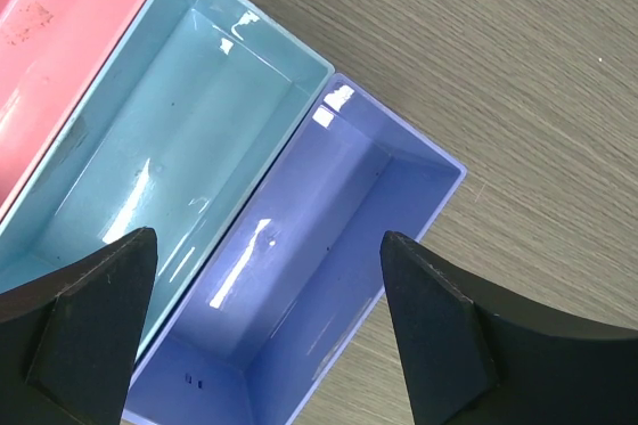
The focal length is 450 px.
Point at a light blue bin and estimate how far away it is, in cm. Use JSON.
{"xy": [206, 86], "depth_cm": 23.9}
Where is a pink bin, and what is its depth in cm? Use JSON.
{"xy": [24, 0], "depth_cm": 22.0}
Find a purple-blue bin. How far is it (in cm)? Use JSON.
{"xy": [289, 285], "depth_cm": 26.3}
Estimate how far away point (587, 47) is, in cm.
26.9
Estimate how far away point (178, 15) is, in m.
0.219
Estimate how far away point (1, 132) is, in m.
0.228
